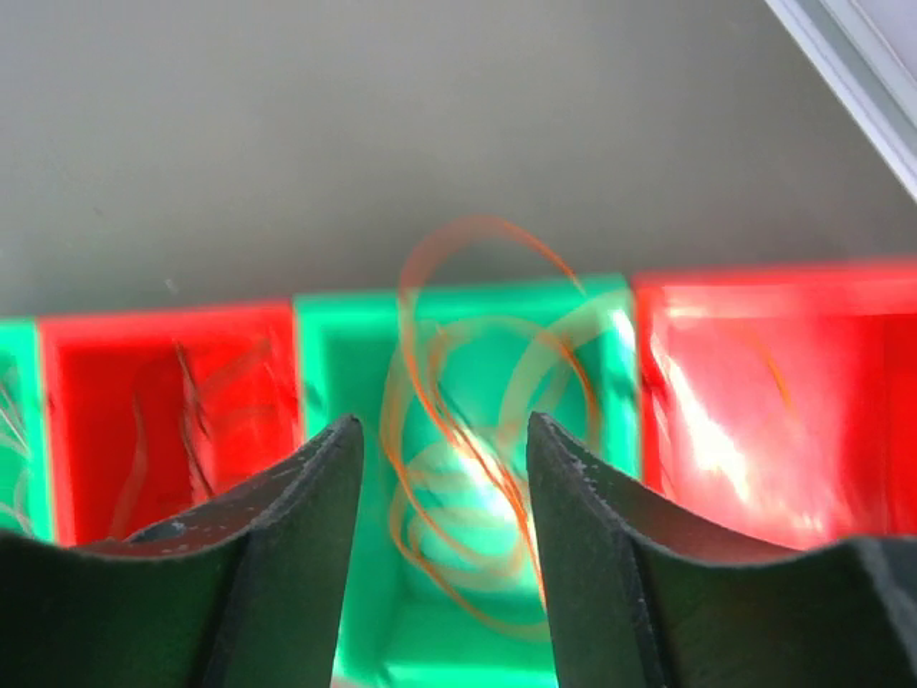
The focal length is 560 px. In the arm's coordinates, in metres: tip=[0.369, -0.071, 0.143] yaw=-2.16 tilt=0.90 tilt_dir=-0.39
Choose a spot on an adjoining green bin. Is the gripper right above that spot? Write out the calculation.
Adjoining green bin: at (409, 637)
Going straight down, the gripper lands at: (510, 393)
Offset right in the picture: about -0.044 m
Offset up in the picture: about -0.112 m
Picture right, in the arm's axes = (cos(yaw), sin(yaw)) = (cos(-2.16), sin(-2.16)) = (-0.556, -0.831)
Picture up, in the arm's axes = (-sin(yaw), cos(yaw)) = (0.831, -0.556)
Move = offset right * picture right + offset up * picture up = -0.044 * (-0.556, -0.831) + (-0.112) * (0.831, -0.556) = (-0.069, 0.099) m
New position = tip + move = (0.369, -0.071) + (-0.069, 0.099) = (0.300, 0.028) m
Distance to move = sqrt((-0.069)^2 + 0.099^2) = 0.121 m
Lined up (within 0.02 m)? 0.121 >= 0.02, so no
